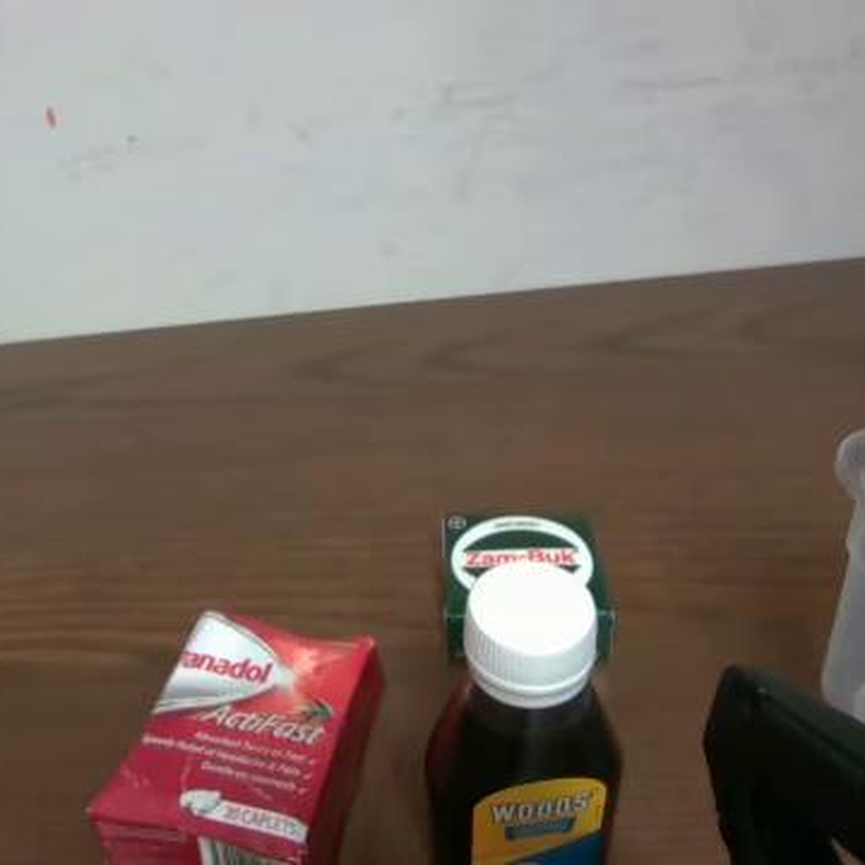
Taken left-right from the claw, the red Panadol box located at column 229, row 791 is located three centimetres left.
The off-center distance of the green Zam-Buk box located at column 486, row 539 from the gripper centerline is seven centimetres right.
In my own camera frame, to point at the red Panadol box located at column 229, row 791 I have to go down.
The forward distance from the fingertips along the gripper's pointing direction to the green Zam-Buk box located at column 486, row 539 is twenty-one centimetres.
